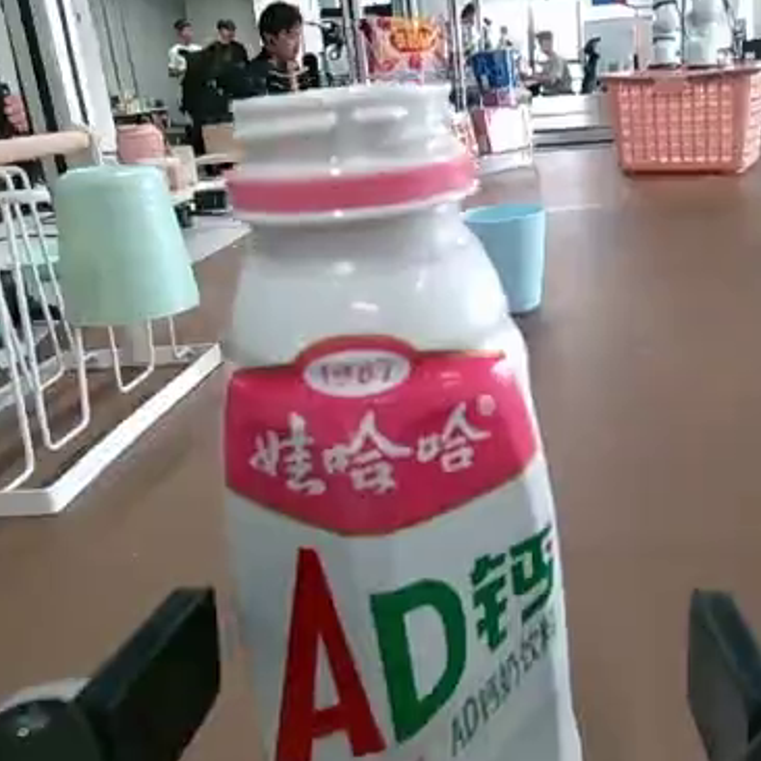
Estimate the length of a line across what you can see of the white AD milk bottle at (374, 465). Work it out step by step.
Actual size ≈ 4.8 cm
Edge pixels: (226, 482), (544, 447)
Size in pixels = √((544 − 226)² + (482 − 447)²) = 320 px
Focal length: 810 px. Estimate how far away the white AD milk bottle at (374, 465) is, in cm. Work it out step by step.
Distance from the camera = focal length × actual size ÷ size in pixels = 810 × 4.8 ÷ 320 = 12.2 cm
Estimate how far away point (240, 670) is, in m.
0.291
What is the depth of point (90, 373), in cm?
61.8
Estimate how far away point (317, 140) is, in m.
0.111
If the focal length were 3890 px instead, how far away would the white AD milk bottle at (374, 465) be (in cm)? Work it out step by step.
Distance from the camera = focal length × actual size ÷ size in pixels = 3890 × 4.8 ÷ 320 = 58.4 cm
